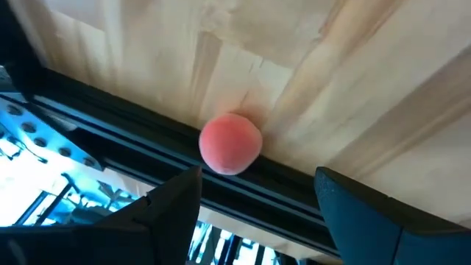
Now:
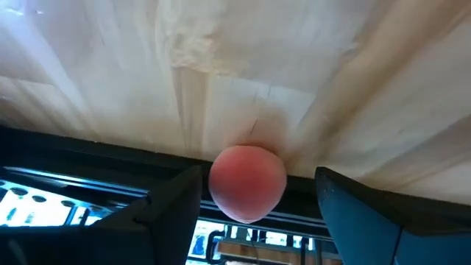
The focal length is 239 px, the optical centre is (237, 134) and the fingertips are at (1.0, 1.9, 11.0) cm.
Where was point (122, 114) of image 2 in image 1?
[147, 70]
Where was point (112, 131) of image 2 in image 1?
[132, 86]
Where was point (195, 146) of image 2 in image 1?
[194, 113]
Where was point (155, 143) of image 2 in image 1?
[163, 103]
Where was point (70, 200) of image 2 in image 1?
[70, 148]
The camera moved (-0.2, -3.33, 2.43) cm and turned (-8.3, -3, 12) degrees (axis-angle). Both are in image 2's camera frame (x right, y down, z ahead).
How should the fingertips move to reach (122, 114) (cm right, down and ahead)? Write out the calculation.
In image 1: (147, 70)
Lens distortion: small
Corrected for the turn = (147, 70) rotated by (8.3, 3, -12) degrees = (142, 53)
Shift in y = 53 - 114 = -61 px
Pixels from centre = 53 - 134 = -81 px
Depth = (focal length · move down - pixels from centre · move ahead) / shift = (239 · (-3.33) - (-81) · 2.43) / (-61) = (-795.87 - (-196.83)) / (-61) = -599.04 / (-61) = 9.8 cm
Right of the camera = (x - centre x) · depth / focal length = (122 - 237) · 9.8 / 239 = -4.7 cm
Down from the camera = (y - centre y) · depth / focal length = (114 - 134) · 9.8 / 239 = -0.8 cm
Offset = (right, down, depth) - fingertips = (-4.7, -0.8, 9.8) - (1.0, 1.9, 11.0) = (-5.7, -2.7, -1.2) cm
Would the fingertips close on that exact spot? no
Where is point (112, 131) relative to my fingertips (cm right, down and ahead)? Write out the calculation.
In image 1: (132, 86)
Lens distortion: small
Corrected for the turn = (132, 86) rotated by (8.3, 3, -12) degrees = (132, 73)
Shift in y = 73 - 131 = -58 px
Pixels from centre = 73 - 134 = -61 px
Depth = (focal length · move down - pixels from centre · move ahead) / shift = (239 · (-3.33) - (-61) · 2.43) / (-58) = (-795.87 - (-148.23)) / (-58) = -647.64 / (-58) = 11.2 cm
Right of the camera = (x - centre x) · depth / focal length = (112 - 237) · 11.2 / 239 = -5.9 cm
Down from the camera = (y - centre y) · depth / focal length = (131 - 134) · 11.2 / 239 = -0.1 cm
Offset = (right, down, depth) - fingertips = (-5.9, -0.1, 11.2) - (1.0, 1.9, 11.0) = (-6.9, -2.0, 0.2) cm
Would the fingertips close on that exact spot? no
